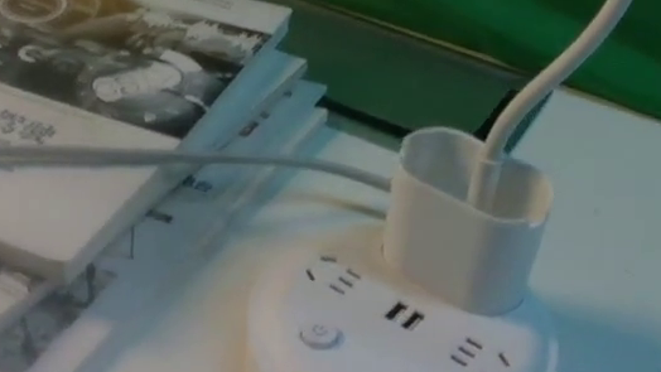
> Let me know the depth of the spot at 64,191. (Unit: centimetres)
52.9
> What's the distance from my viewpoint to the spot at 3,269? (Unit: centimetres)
50.1
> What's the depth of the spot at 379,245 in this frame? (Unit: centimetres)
52.5
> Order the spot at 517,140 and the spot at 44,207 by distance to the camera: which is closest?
spot at 44,207
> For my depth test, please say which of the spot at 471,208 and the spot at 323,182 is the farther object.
spot at 323,182
